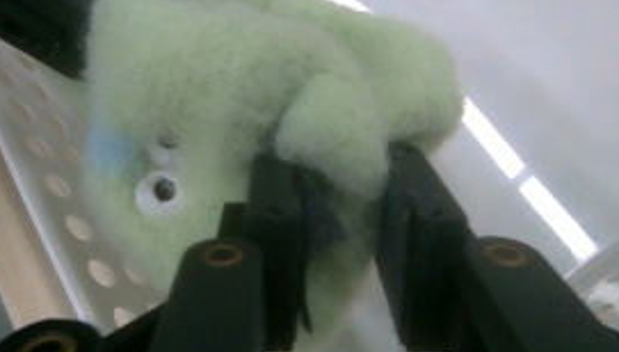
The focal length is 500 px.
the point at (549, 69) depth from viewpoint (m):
0.152
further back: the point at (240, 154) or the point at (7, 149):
point at (7, 149)
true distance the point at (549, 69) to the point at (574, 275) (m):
0.060
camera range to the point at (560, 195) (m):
0.145
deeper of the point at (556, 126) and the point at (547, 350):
point at (556, 126)
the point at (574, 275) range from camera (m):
0.140
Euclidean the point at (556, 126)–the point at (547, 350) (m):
0.113
